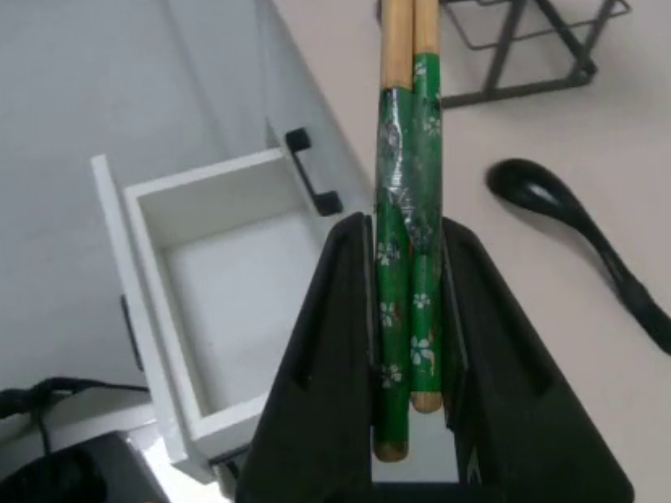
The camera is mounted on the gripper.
Query: Any idea how far the surface at (x=573, y=291) is from the surface at (x=183, y=164)? Reply in plain English.
Result: I'd say 113.0 cm.
Query: Let me know the depth of the surface at (x=573, y=291). Reply in plain English.
Result: I'd estimate 34.8 cm.
Query: what depth is the surface at (x=319, y=92) at
Reply in plain English.
Result: Around 40.9 cm.
Query: The surface at (x=183, y=164) — depth? Reply in plain English.
Result: About 131.6 cm.
Query: Along the camera's viewing axis, how much farther is the surface at (x=189, y=278) than the surface at (x=426, y=165)? Reply in plain English.
Result: My estimate is 66.9 cm.
Query: At what distance from the camera does the surface at (x=338, y=160) appear? Reply in plain English.
Result: About 44.7 cm from the camera.
